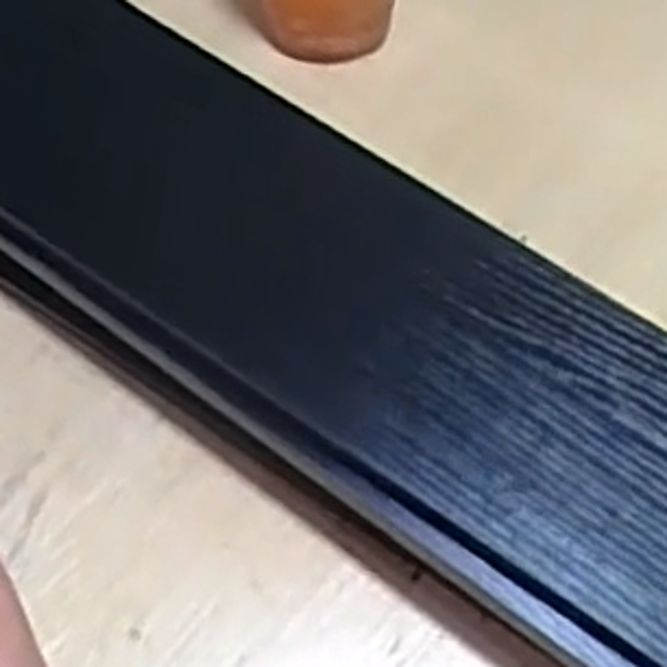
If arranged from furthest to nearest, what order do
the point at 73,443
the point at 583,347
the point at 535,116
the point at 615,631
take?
the point at 535,116, the point at 73,443, the point at 583,347, the point at 615,631

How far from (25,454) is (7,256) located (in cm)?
8.5

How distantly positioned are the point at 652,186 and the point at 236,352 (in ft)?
0.778

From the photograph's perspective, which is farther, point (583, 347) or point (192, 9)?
point (192, 9)

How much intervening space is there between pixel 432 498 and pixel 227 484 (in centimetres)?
10.7

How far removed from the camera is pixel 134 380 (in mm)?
602

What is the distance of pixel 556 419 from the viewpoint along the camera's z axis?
52.5 centimetres

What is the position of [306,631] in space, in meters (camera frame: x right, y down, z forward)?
(-0.010, 0.117, 0.544)

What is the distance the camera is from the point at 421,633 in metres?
0.544

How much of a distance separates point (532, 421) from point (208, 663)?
0.157 m

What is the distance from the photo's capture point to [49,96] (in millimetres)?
620

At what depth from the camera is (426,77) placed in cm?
67.9

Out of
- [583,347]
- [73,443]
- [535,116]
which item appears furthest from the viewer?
[535,116]

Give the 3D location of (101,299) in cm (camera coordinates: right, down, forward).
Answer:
(-9.5, -1.4, 56.7)

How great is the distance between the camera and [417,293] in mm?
567

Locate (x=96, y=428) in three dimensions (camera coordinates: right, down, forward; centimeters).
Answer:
(-10.1, 4.1, 59.6)

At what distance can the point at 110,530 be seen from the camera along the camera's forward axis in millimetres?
576

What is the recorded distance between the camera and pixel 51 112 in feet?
2.021

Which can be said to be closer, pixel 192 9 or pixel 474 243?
pixel 474 243

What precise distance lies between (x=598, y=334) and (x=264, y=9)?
267 mm

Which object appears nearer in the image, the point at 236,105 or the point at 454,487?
the point at 454,487

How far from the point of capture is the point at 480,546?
1.658 ft

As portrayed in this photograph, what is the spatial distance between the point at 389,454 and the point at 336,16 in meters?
0.241
